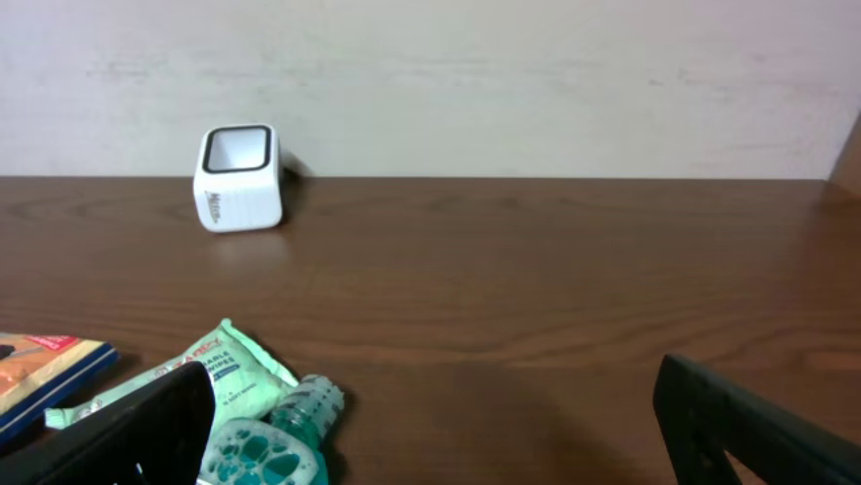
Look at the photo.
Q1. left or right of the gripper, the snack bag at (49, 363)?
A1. Left

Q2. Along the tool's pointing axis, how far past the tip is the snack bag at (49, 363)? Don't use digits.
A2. Fourteen centimetres

